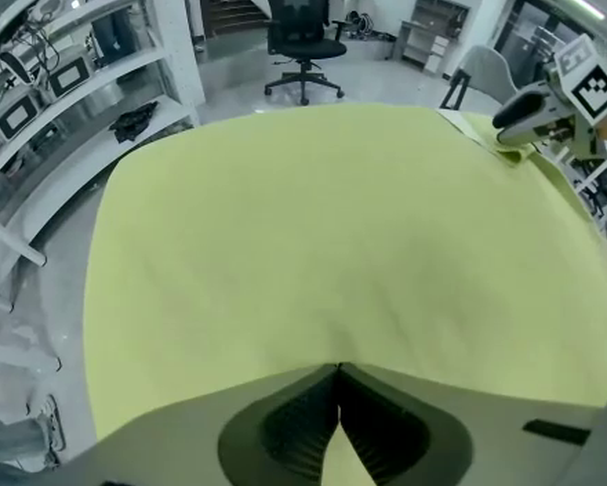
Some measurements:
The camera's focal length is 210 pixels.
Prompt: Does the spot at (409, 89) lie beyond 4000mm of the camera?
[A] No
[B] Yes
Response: A

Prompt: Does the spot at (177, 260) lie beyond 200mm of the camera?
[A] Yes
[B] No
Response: B

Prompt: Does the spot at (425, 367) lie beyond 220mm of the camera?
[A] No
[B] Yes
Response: A

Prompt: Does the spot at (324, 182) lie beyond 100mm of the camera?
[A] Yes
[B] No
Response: A

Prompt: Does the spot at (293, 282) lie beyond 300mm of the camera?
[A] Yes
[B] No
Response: B

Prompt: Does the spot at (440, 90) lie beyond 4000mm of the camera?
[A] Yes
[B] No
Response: B

